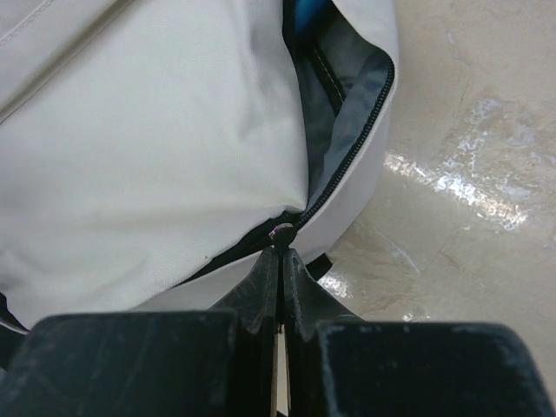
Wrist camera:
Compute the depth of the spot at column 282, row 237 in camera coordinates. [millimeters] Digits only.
154
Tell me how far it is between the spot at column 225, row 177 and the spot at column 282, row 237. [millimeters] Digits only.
49
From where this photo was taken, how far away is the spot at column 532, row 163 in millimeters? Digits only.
236
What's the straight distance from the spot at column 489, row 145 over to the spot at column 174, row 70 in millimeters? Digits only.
217
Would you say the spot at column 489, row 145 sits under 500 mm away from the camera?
Yes
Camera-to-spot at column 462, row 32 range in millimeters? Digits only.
245
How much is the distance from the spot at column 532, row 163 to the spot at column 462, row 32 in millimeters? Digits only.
106
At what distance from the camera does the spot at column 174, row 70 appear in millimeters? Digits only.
187
